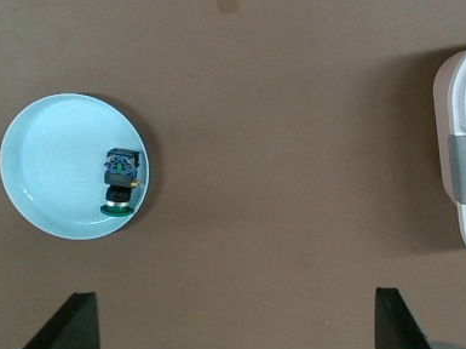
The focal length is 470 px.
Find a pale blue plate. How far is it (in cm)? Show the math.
Pixel: (56, 144)
Edge pixels: (0, 166), (148, 166)
Size in pixels = 148 - 0 = 148 px
Real size ≈ 18.4 cm
Depth = focal length · real size / size in pixels = 470 · 18.4 / 148 = 58.4 cm
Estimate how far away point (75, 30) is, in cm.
56.3
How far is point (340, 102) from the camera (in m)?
0.570
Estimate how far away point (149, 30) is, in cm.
56.1
